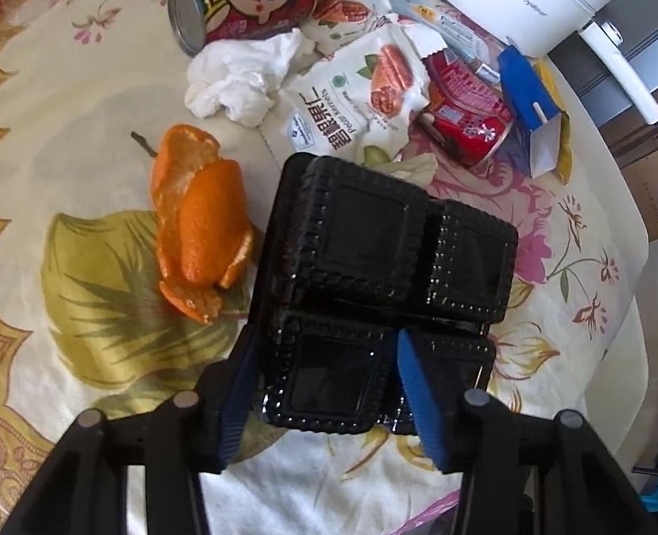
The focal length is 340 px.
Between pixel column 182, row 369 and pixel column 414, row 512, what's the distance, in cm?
~14 centimeters
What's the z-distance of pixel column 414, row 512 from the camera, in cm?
~15 centimeters
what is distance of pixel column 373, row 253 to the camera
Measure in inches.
~5 inches
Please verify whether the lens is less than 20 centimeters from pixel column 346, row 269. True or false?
true
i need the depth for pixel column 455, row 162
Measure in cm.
~20 centimeters
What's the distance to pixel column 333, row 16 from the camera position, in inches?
~7 inches
